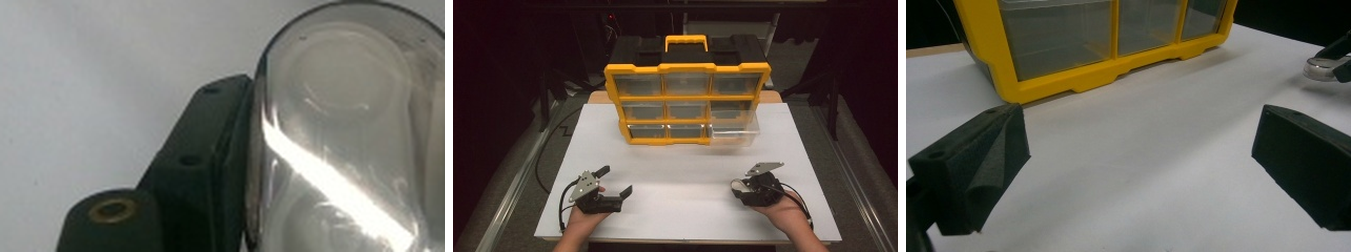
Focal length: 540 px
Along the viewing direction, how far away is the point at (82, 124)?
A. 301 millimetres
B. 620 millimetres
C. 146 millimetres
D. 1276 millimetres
C
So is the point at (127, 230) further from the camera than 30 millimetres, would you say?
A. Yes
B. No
A
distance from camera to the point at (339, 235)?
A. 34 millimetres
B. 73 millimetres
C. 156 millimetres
B
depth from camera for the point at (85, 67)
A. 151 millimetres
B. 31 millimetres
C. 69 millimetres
A
